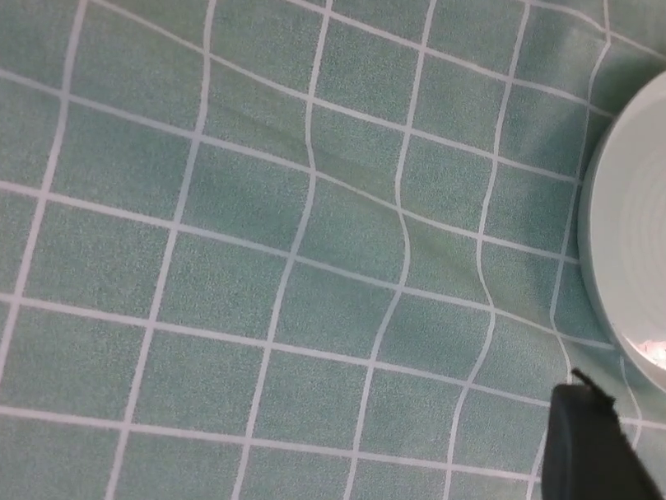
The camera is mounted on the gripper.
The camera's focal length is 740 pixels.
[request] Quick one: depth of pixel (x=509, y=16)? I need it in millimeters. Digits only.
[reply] 363
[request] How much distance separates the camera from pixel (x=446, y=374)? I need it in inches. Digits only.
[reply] 13.3
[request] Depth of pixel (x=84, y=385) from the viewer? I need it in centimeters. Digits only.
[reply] 28.3
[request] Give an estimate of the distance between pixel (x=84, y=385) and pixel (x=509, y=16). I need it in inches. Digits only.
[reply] 10.1
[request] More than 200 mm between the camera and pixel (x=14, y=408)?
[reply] Yes.
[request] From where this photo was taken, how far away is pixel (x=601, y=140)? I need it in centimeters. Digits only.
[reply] 37.7
